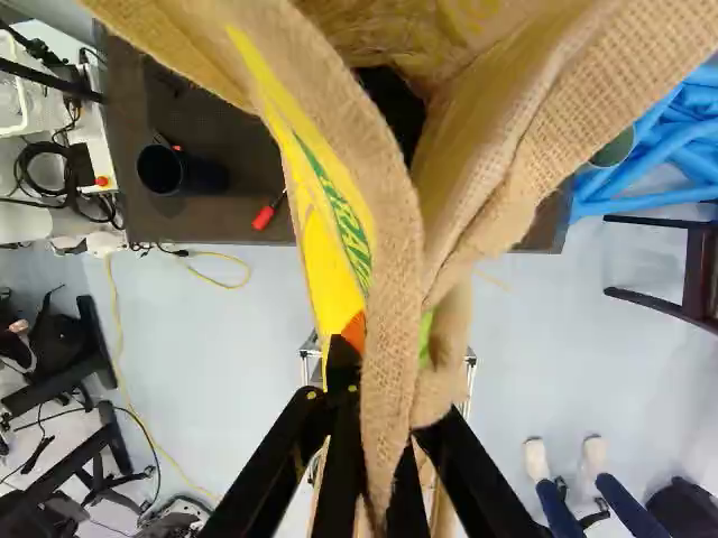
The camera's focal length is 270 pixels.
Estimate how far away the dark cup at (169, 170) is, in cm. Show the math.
True size ≈ 17.8 cm
Edge pixels: (137, 170), (227, 170)
Size in pixels = 227 − 137 = 90 px
Distance = focal length × true size ÷ size in pixels = 270 × 17.8 ÷ 90 = 53.4 cm
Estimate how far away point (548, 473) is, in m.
1.571
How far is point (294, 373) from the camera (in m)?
1.537
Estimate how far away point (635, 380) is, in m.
1.408
